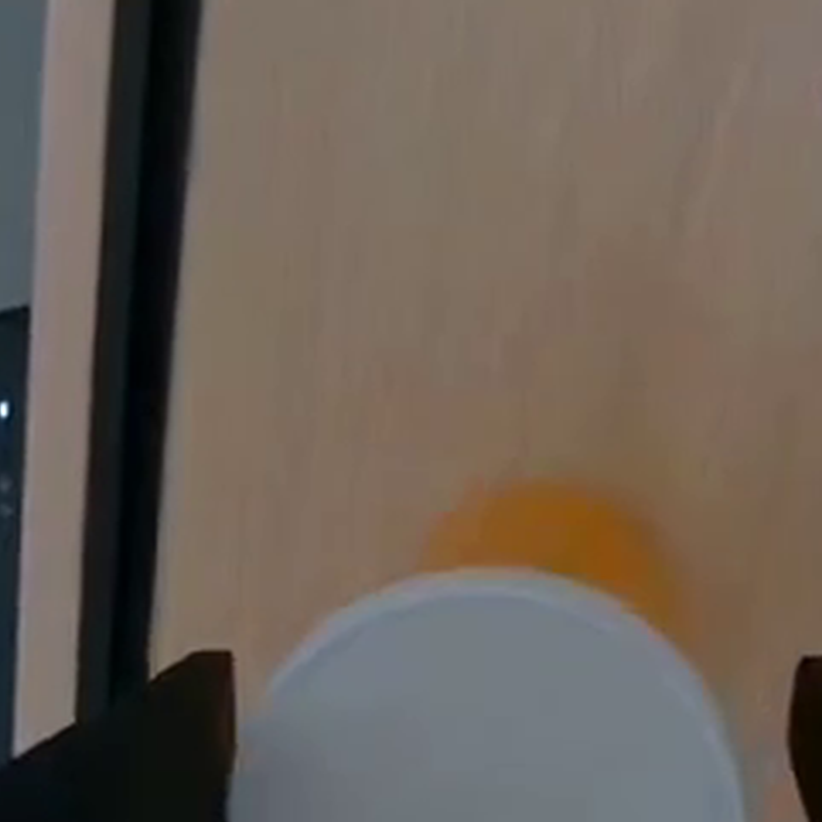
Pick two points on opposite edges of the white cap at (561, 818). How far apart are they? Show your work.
Real span ≈ 4.2 cm
Endpoints: (233, 818), (745, 818)
Span in the image = 745 - 233 = 512 px
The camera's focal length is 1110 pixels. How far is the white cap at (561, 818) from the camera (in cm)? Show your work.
Distance from the camera = focal length · real span / span in the image = 1110 · 4.2 / 512 = 9.1 cm
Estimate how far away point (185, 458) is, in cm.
15.7
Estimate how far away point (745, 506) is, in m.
0.15
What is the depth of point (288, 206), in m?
0.15
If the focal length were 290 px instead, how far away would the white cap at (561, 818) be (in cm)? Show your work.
Distance from the camera = focal length · real span / span in the image = 290 · 4.2 / 512 = 2.4 cm
